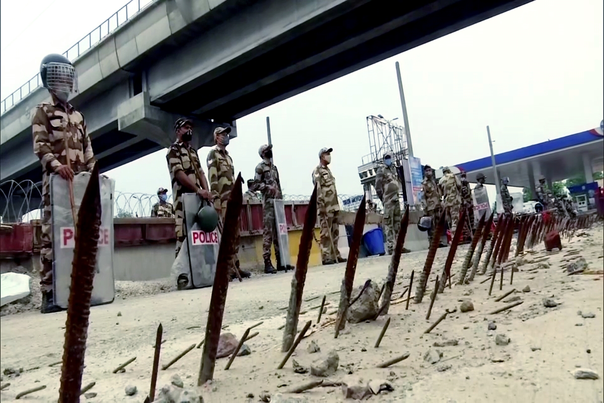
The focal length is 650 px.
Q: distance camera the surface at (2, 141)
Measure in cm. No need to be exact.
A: 487
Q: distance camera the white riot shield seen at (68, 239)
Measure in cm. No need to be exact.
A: 407
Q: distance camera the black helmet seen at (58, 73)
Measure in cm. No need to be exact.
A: 453
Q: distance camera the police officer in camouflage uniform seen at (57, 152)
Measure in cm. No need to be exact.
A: 487
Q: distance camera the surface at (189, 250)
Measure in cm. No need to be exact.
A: 586
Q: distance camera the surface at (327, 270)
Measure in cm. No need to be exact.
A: 713
